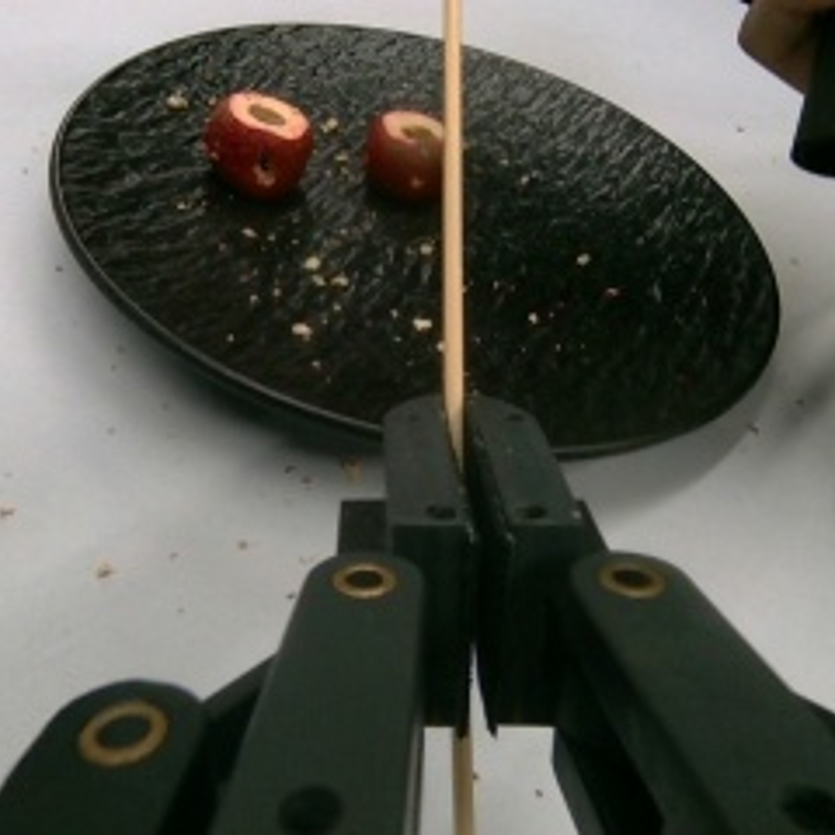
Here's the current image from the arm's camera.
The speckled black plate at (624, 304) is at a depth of 217mm.
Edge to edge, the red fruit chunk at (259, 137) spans 27mm.
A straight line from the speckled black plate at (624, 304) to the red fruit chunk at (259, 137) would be 113mm long.
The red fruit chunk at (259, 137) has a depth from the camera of 206mm.
